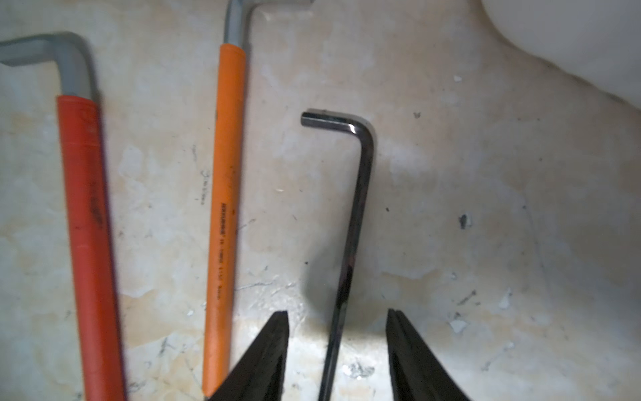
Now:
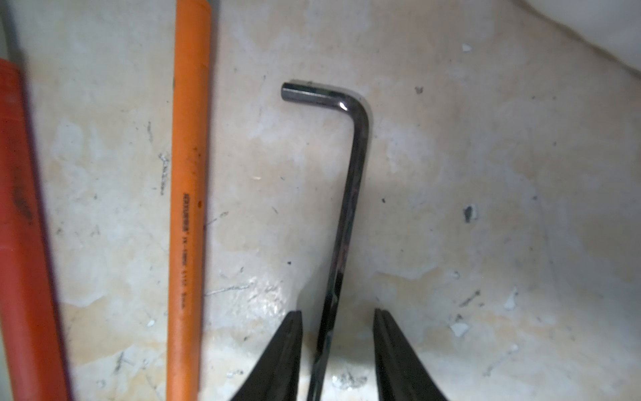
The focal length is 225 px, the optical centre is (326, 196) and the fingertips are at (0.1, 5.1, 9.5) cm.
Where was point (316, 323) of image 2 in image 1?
[328, 316]
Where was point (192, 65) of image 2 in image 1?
[230, 100]
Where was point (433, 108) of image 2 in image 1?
[430, 129]
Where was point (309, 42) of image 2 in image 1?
[324, 78]
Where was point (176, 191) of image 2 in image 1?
[215, 202]
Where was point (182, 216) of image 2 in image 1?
[220, 221]
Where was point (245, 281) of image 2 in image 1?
[269, 278]
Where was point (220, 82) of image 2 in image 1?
[251, 112]
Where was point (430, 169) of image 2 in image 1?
[428, 182]
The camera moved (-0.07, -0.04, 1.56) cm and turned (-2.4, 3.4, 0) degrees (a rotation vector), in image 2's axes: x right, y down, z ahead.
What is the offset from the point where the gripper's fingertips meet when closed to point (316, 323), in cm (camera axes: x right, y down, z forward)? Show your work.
In image 1: (328, 316)
Lens distortion: small
With the camera's turn undone = (328, 316) rotated by (2.4, -3.4, 0) degrees = (315, 304)
Disparity in y = 304 - 323 = -19 px
Pixels from centre = 304 - 196 = 108 px
Depth = (focal length × move down - pixels from centre × move ahead) / disparity = (225 × (-0.04) - 108 × 1.56) / (-19) = (-9 - 168.48) / (-19) = -177.48 / (-19) = 9.3 cm
Right of the camera ≈ -0.5 cm
Down from the camera ≈ 4.9 cm
Offset = (right, down, depth) - fingertips = (-0.5, 4.9, 9.3) - (0.1, 5.1, 9.5) = (-0.6, -0.2, -0.2) cm
Would closing now pinch that exact spot? yes
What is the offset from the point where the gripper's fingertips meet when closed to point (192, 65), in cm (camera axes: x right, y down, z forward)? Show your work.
In image 1: (230, 100)
Lens distortion: small, but non-square pixels can throw off triangulation
Depth ≈ 8.1 cm
Right of the camera ≈ -4.9 cm
Down from the camera ≈ -4.4 cm
Offset = (right, down, depth) - fingertips = (-4.9, -4.4, 8.1) - (0.1, 5.1, 9.5) = (-5.0, -9.5, -1.4) cm
Would closing now pinch that exact spot? no
